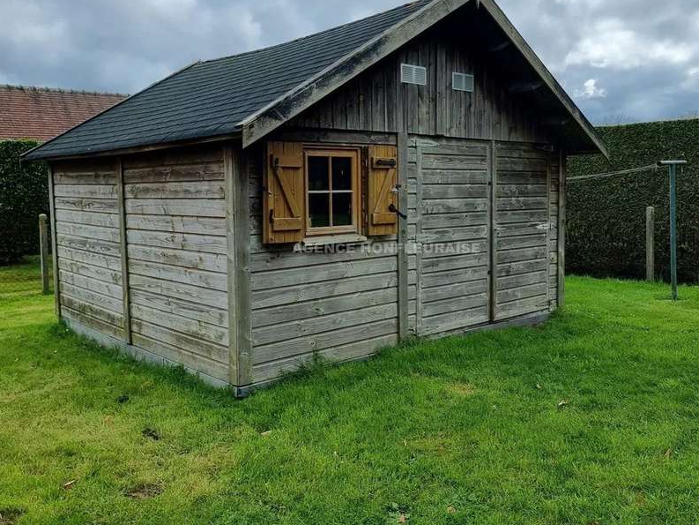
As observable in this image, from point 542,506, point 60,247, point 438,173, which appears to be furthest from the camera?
point 60,247

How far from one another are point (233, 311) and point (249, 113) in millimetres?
1853

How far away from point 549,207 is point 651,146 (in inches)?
214

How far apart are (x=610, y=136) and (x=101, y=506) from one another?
13.1 metres

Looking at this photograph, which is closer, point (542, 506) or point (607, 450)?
point (542, 506)

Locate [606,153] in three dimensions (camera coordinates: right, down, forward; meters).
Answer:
(3.75, -1.60, 9.14)

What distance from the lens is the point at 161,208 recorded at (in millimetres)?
7142

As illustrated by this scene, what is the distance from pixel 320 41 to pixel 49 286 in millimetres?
8852

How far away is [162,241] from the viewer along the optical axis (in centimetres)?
718

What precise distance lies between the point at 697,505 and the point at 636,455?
2.42ft

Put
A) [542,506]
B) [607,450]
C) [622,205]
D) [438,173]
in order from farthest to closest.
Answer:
1. [622,205]
2. [438,173]
3. [607,450]
4. [542,506]

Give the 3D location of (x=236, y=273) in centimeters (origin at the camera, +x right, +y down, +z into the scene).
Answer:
(-105, 10, 606)

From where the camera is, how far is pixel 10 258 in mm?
16491

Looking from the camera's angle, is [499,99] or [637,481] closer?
[637,481]

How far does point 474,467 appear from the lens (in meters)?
4.66

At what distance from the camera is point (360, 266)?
280 inches

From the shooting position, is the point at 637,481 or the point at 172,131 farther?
the point at 172,131

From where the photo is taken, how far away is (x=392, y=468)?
469 centimetres

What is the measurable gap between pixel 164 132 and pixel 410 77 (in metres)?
2.82

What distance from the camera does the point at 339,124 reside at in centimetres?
672

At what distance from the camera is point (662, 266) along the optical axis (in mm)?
13253

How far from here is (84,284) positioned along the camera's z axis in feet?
30.0

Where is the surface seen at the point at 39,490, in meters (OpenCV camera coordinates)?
(-2.14, 1.57, 4.59)
